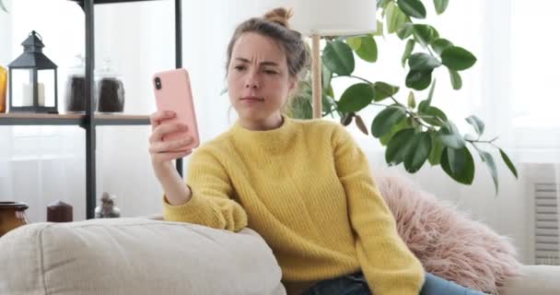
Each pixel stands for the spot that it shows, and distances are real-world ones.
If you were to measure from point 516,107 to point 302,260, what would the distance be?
2.00 m

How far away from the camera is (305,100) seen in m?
2.89

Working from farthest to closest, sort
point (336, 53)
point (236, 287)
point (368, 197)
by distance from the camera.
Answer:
point (336, 53) > point (368, 197) > point (236, 287)

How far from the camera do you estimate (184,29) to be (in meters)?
3.62

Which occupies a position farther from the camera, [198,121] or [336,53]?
[198,121]

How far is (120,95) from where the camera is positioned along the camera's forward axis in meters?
2.43

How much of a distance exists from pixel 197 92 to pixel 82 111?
1.41 meters

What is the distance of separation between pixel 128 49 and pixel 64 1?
427 millimetres

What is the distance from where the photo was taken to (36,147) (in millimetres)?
3094

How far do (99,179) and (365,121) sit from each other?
1115mm

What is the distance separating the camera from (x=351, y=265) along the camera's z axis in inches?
63.6

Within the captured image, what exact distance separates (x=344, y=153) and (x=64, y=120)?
30.5 inches

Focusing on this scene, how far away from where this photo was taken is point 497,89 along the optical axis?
3.33m

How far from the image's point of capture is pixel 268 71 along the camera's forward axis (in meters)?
1.64

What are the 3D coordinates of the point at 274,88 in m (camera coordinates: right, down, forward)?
(-0.01, -0.11, 1.63)

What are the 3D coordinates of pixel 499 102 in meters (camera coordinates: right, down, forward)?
(0.86, -0.17, 3.33)

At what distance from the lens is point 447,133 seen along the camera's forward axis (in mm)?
2861

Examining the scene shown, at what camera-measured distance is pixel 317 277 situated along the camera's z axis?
62.2 inches

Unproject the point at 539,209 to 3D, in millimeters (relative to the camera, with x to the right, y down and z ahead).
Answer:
(1016, 244, 3344)

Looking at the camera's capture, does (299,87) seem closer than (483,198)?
Yes

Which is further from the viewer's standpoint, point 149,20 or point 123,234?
point 149,20

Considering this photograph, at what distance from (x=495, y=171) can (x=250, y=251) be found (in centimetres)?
188

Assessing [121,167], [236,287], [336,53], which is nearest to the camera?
[236,287]
